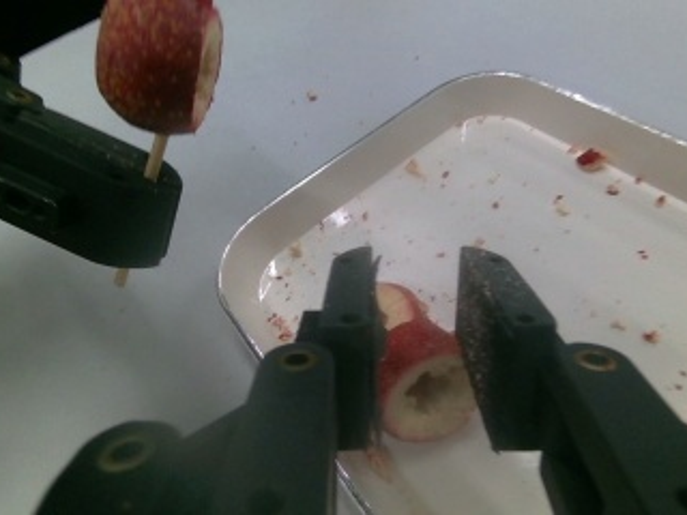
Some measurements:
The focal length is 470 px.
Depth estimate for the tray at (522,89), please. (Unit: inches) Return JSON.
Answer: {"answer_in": 7}
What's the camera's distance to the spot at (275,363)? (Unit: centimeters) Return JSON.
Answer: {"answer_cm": 7}
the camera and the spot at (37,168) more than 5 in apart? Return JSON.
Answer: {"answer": false}
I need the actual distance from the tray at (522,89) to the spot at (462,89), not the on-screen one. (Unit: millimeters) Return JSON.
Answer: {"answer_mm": 25}
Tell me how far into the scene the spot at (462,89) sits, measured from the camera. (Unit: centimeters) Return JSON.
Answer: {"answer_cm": 20}
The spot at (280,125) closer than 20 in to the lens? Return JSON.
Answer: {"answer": true}
